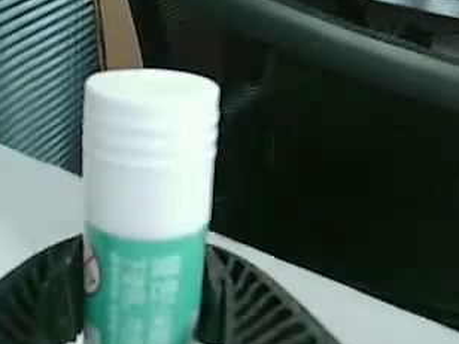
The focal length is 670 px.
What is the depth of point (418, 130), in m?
0.417
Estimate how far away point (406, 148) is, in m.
0.432
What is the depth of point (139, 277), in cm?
11.5
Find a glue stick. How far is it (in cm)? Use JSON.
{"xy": [149, 137], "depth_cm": 10.7}
